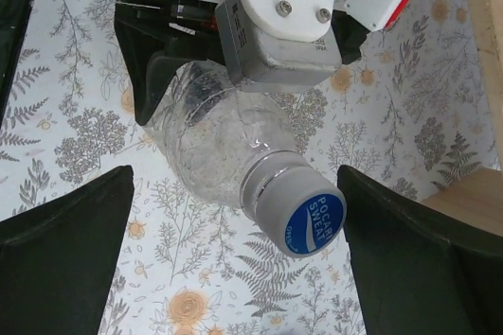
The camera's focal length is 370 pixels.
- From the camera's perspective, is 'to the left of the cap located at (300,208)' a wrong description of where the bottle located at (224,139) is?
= no
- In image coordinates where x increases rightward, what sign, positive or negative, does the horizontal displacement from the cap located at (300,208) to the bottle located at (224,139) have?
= negative
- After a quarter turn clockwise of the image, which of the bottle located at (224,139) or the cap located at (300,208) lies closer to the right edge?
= the bottle
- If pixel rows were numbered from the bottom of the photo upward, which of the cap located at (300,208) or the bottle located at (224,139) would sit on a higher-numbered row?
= the bottle
